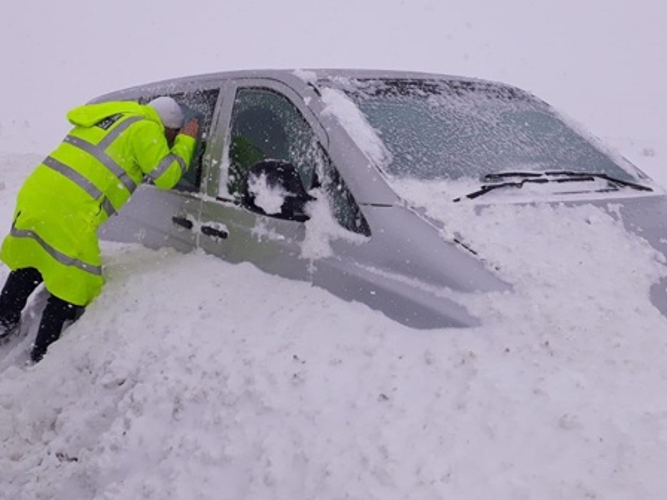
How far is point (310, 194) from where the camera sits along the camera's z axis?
12.1 ft

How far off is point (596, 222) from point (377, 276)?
1051 millimetres

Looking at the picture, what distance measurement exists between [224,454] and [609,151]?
3.03 meters

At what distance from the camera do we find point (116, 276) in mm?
4656

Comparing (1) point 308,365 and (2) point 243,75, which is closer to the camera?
(1) point 308,365

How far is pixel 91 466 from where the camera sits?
121 inches

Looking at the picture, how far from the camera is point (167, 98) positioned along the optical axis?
4.70 meters

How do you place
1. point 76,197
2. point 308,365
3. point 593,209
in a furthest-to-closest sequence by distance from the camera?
1. point 76,197
2. point 593,209
3. point 308,365

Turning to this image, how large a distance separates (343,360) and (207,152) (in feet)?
6.50

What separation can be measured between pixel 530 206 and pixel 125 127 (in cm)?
228

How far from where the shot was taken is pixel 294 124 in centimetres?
402

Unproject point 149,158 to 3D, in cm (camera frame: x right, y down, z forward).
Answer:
(-103, -51, 433)

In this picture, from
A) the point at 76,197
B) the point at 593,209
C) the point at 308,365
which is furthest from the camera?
the point at 76,197

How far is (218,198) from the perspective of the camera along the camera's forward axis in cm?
432

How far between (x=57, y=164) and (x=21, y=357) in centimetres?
114

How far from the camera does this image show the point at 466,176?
12.1 ft

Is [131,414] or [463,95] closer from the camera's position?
[131,414]

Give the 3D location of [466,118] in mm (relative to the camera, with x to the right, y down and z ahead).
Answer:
(717, -709, 4156)

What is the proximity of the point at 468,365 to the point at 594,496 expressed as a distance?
68cm

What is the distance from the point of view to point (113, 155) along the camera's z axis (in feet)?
14.3

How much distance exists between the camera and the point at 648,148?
18694mm

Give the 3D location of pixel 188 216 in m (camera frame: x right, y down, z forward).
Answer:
(-0.86, -0.20, 4.57)
